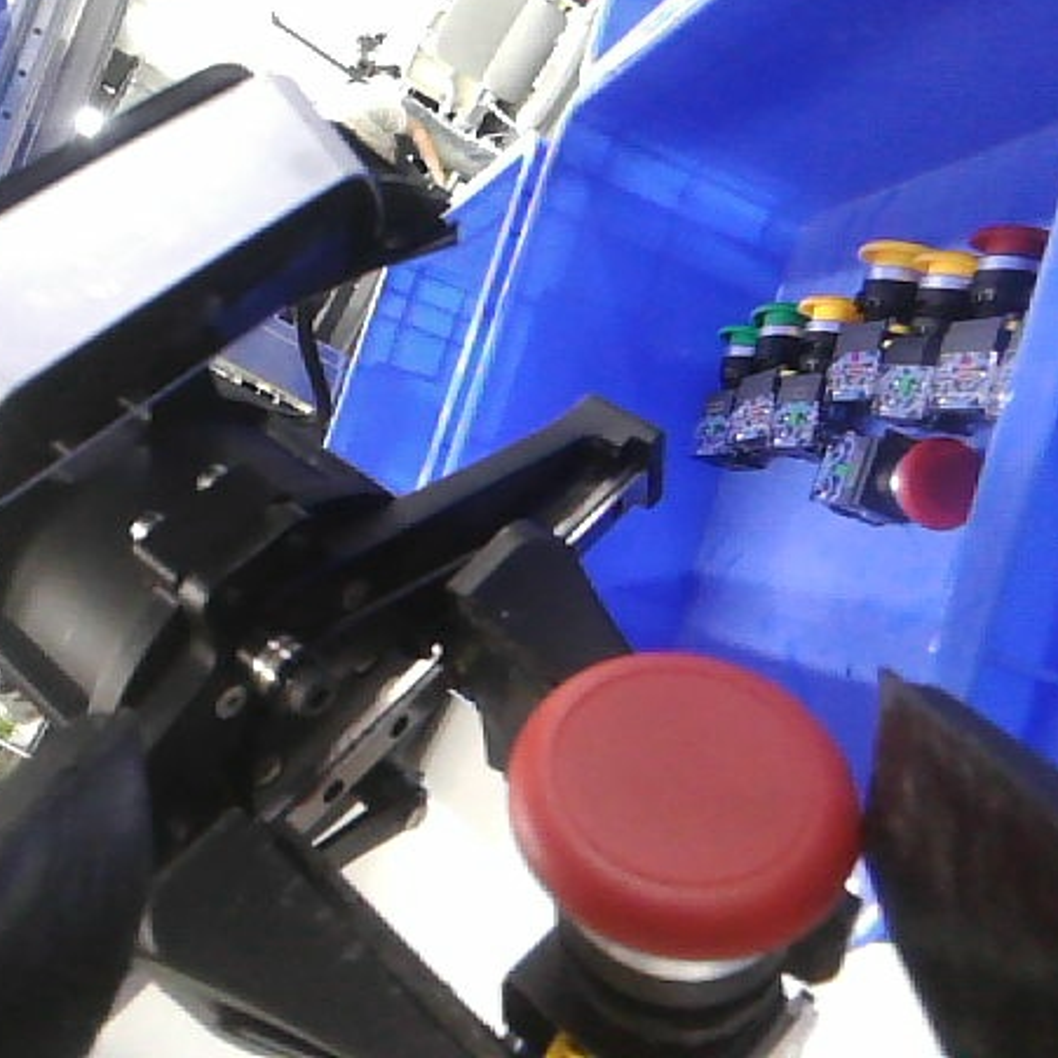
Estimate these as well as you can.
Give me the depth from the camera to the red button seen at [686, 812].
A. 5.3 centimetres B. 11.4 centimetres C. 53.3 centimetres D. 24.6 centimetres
B. 11.4 centimetres
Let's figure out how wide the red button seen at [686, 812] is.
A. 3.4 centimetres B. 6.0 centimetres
A. 3.4 centimetres
